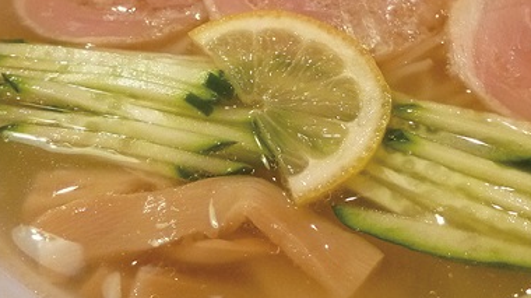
1. I'd like the distance from the camera to the lemon slice @ column 302, row 94. [cm]
~21.3 centimetres
